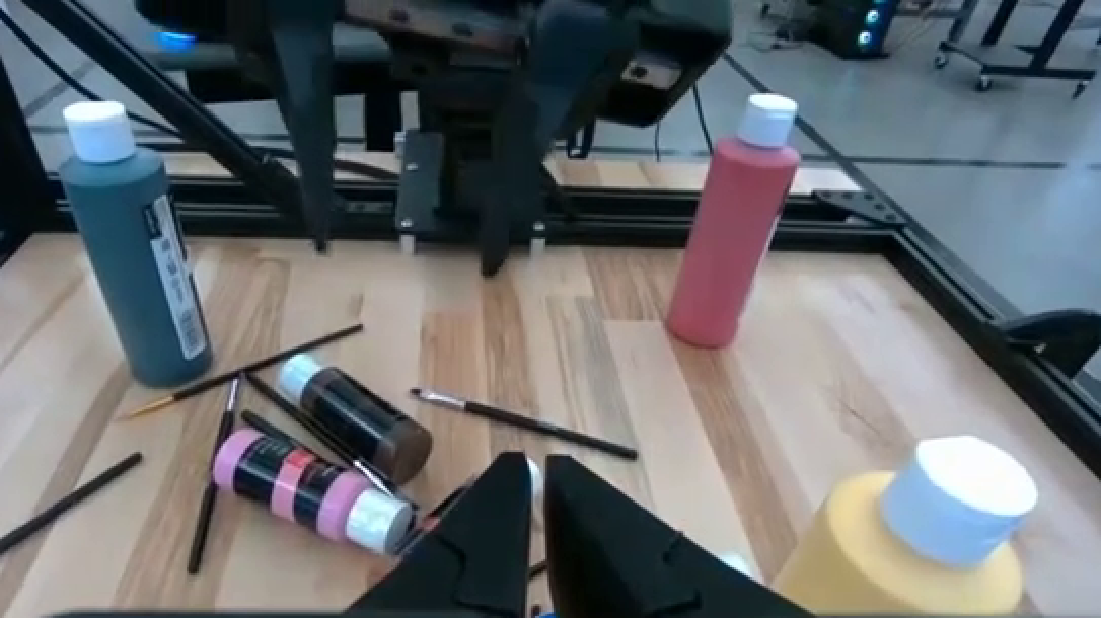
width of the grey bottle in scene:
47 millimetres
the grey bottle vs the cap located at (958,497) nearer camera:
the cap
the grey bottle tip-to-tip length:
162 millimetres
